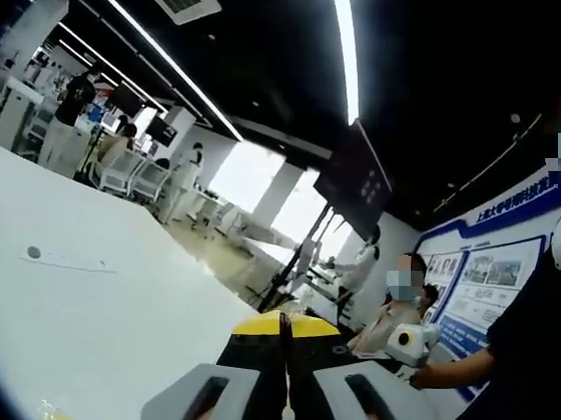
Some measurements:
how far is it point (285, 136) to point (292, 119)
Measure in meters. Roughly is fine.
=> 0.77 meters.
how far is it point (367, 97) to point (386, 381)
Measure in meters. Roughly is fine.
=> 2.71 meters.
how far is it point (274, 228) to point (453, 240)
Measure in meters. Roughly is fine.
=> 3.78 meters.
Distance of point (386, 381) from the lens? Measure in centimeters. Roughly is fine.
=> 4 centimeters.
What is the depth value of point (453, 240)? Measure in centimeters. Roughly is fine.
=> 225 centimeters.
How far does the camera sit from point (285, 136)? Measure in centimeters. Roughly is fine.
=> 452 centimeters.
